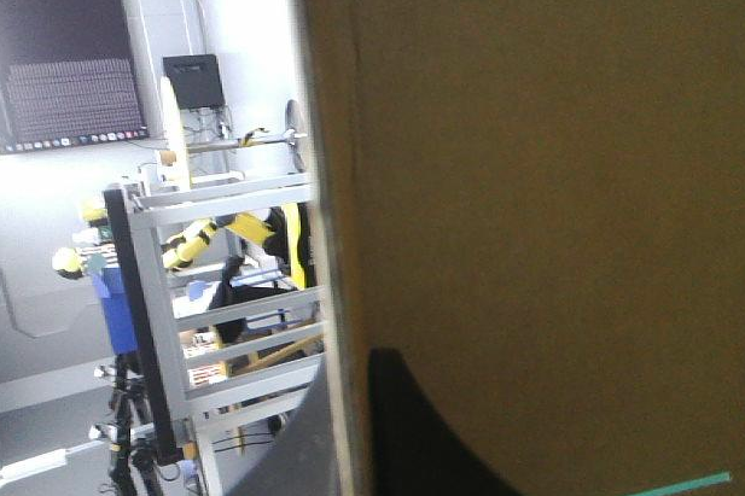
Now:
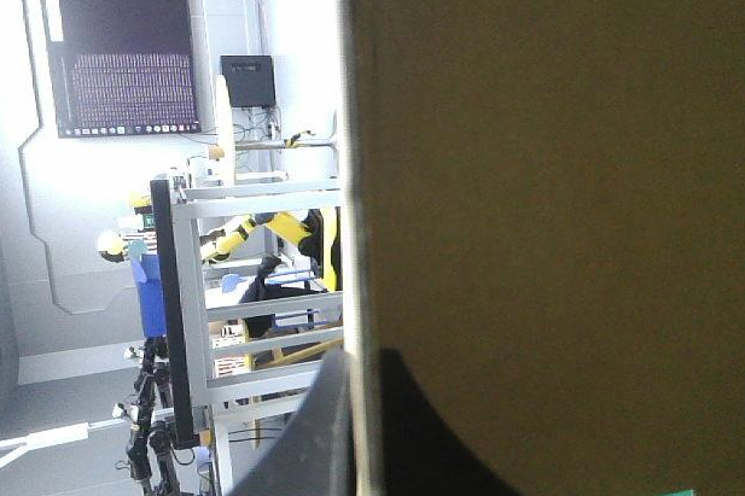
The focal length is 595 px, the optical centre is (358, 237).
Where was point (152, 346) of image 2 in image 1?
[123, 363]
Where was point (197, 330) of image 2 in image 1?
[168, 341]
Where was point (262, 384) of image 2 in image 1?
[241, 390]
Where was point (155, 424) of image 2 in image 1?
[135, 442]
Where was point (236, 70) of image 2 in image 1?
[179, 71]
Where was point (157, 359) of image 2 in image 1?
[130, 375]
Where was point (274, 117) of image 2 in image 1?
[224, 117]
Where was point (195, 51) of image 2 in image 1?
[135, 54]
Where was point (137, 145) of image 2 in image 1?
[83, 156]
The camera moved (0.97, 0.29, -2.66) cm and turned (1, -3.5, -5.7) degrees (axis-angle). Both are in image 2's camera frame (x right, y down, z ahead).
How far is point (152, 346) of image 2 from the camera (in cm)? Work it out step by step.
Match in image 1: (123, 363)
Lens distortion: small
With the camera's turn undone = (123, 363) rotated by (-1, 3.5, 5.7) degrees = (152, 349)
Disparity in y = 349 - 346 = 3 px, too small to triangulate
Estimated depth ≈ 195.7 cm
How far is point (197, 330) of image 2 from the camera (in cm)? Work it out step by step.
Match in image 1: (168, 341)
Lens distortion: small
With the camera's turn undone = (168, 341) rotated by (-1, 3.5, 5.7) degrees = (197, 332)
Disparity in y = 332 - 330 = 2 px, too small to triangulate
Estimated depth ≈ 161.6 cm
